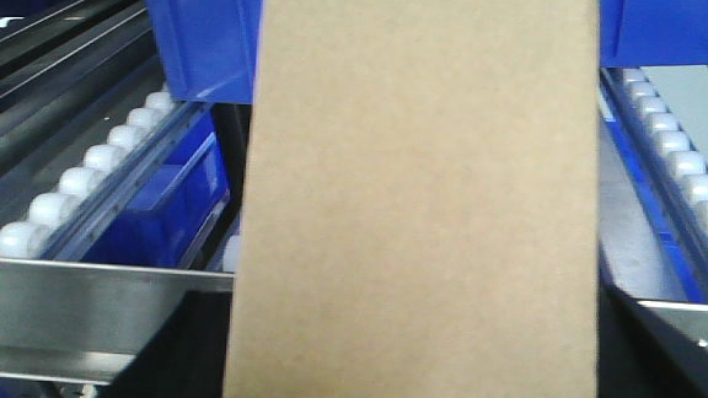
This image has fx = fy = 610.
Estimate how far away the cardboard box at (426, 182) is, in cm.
8.3
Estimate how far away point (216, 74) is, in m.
0.575
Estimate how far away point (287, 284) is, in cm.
8.3
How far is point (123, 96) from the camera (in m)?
0.679
